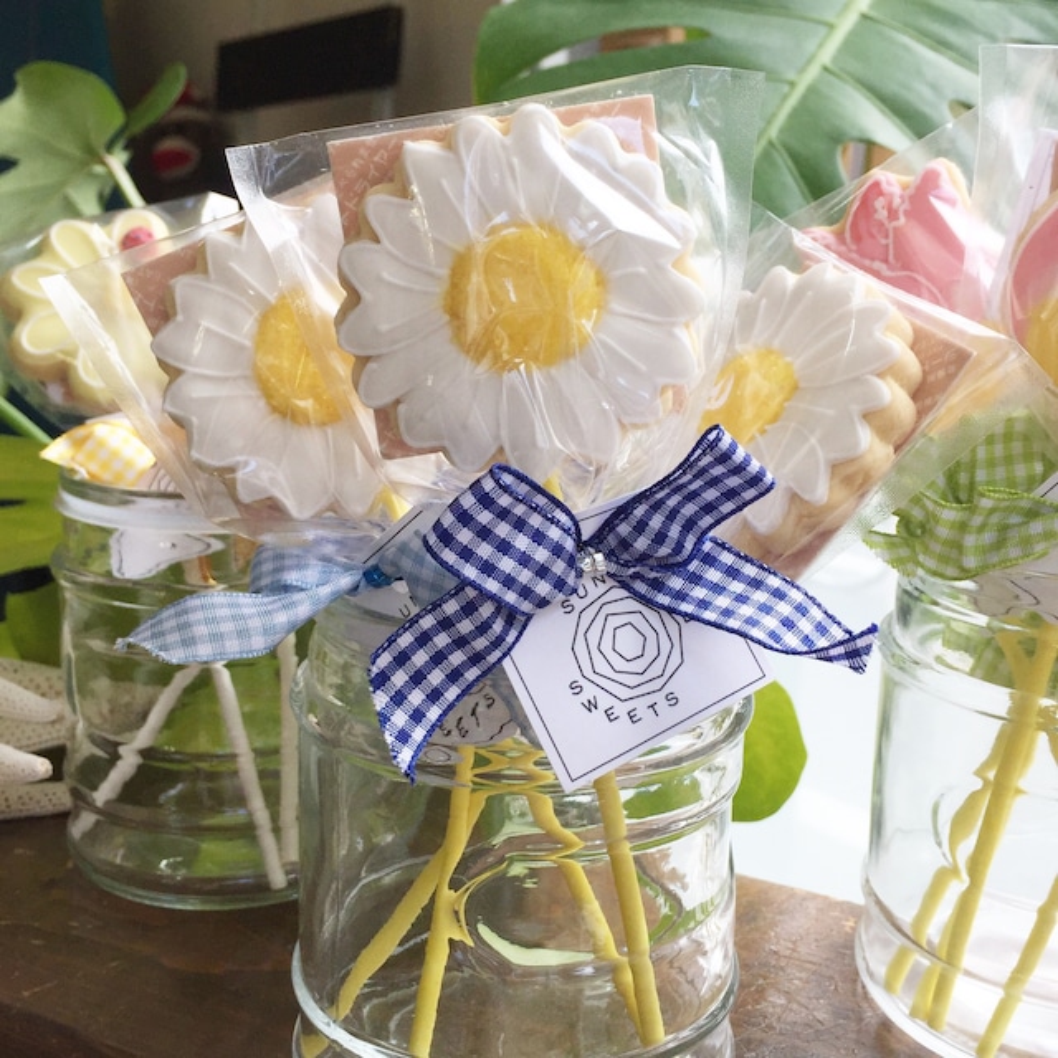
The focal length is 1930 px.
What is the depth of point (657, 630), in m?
0.363
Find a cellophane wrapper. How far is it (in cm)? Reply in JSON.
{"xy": [521, 276], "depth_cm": 35.2}
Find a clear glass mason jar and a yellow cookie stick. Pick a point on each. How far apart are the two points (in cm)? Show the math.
Clear glass mason jar: pixel (505, 883), depth ≈ 40.6 cm
Yellow cookie stick: pixel (630, 911), depth ≈ 37.5 cm
Offset in the image plane ≈ 2.5 cm
Depth offset = 40.6 - 37.5 = 3.1 cm
Total distance = sqrt(offset in the image plane^2 + depth offset^2) = sqrt(2.5^2 + 3.1^2) = 4.0 cm
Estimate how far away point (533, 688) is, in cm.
35.7
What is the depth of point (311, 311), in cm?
37.8
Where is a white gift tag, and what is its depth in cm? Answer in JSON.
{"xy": [620, 673], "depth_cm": 36.0}
